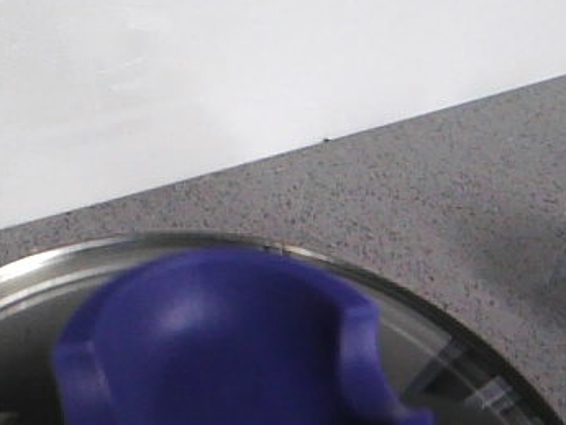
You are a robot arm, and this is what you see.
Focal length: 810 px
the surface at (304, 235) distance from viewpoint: 44 centimeters.
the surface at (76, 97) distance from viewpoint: 39 centimeters.
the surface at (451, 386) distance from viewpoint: 19 centimeters.
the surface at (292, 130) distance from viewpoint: 50 centimeters.
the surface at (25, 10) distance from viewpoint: 35 centimeters.
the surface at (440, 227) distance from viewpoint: 47 centimeters.
